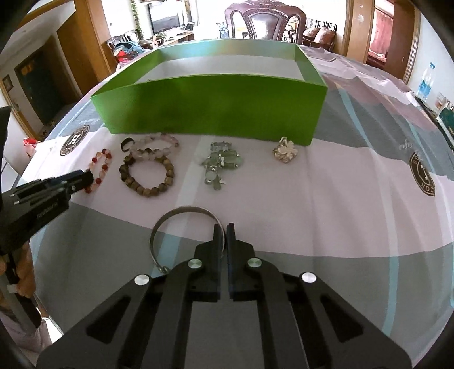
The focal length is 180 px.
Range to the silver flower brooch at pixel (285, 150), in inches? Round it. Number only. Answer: 6
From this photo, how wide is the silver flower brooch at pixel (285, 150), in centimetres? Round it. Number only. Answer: 2
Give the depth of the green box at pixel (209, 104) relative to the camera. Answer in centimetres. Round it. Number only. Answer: 16
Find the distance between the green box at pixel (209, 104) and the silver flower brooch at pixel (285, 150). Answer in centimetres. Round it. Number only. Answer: 9
